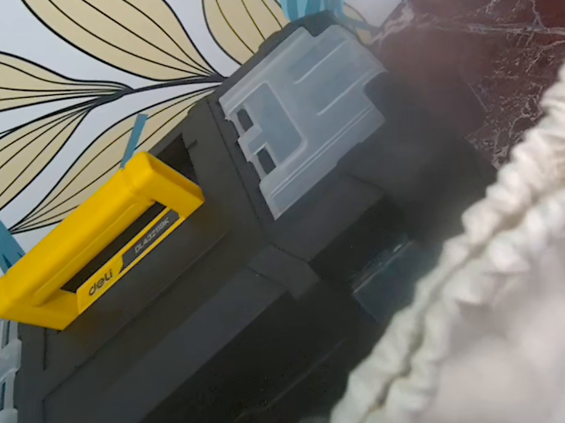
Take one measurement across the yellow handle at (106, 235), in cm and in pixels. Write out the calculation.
Physical size ≈ 12.5 cm
Edges: (13, 319), (177, 172)
Size in pixels = √((177 − 13)² + (319 − 172)²) = 220 px
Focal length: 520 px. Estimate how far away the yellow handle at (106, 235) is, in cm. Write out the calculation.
Distance from the camera = focal length × physical size ÷ size in pixels = 520 × 12.5 ÷ 220 = 29.5 cm
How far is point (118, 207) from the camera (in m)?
0.292
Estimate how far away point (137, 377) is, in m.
0.281
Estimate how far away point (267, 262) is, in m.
0.275
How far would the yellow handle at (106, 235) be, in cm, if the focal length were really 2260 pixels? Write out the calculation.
Distance from the camera = focal length × physical size ÷ size in pixels = 2260 × 12.5 ÷ 220 = 128.4 cm
